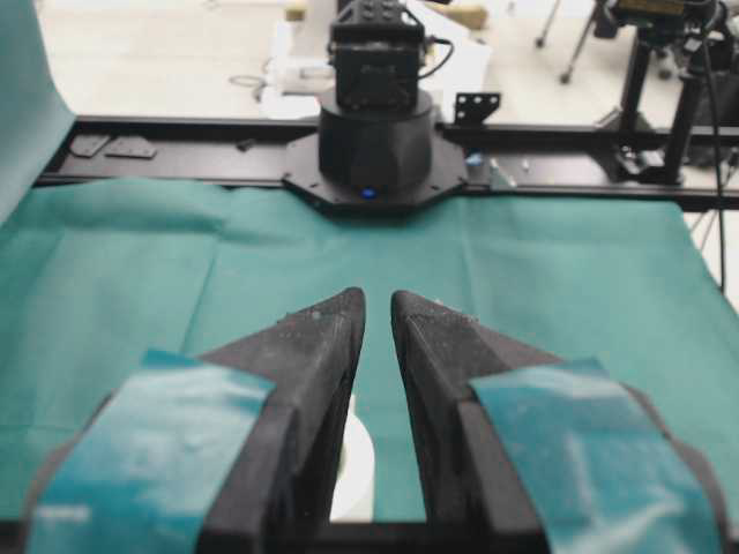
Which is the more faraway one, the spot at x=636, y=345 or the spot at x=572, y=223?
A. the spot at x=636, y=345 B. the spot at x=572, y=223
B
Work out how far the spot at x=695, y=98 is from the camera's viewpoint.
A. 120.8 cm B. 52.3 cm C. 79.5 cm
C
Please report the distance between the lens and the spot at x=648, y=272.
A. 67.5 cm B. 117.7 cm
A
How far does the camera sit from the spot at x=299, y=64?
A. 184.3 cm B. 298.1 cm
B
